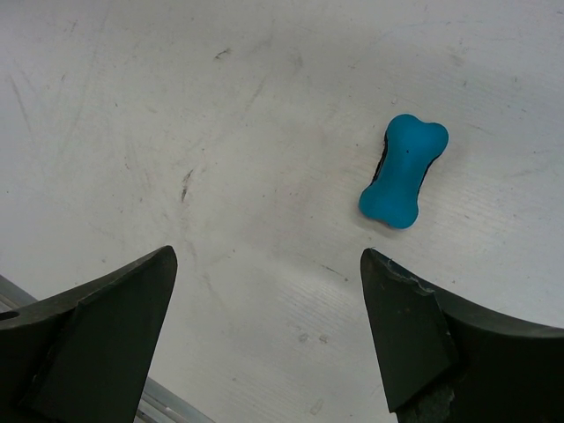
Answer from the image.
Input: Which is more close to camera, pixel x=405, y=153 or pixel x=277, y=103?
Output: Pixel x=405, y=153.
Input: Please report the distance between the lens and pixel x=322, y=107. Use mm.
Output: 259 millimetres.
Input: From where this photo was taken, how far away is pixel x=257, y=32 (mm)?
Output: 272 millimetres.
